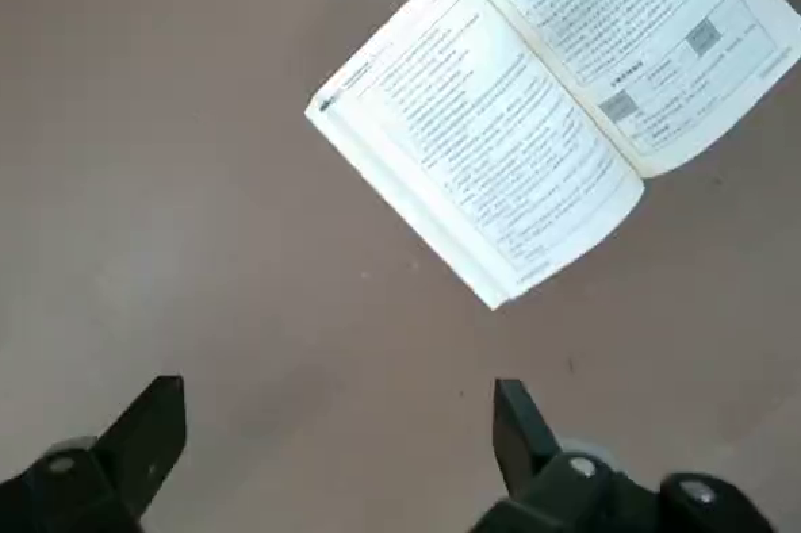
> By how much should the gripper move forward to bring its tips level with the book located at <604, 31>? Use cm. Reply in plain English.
The approach-axis offset between the TCP and the book located at <604, 31> is 26.1cm.
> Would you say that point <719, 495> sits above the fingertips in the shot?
No.
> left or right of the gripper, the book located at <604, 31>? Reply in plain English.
The book located at <604, 31> is positioned to the gripper's right.
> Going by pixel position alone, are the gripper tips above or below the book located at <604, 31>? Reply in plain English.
The gripper tips appear below the book located at <604, 31> in the 2D image.
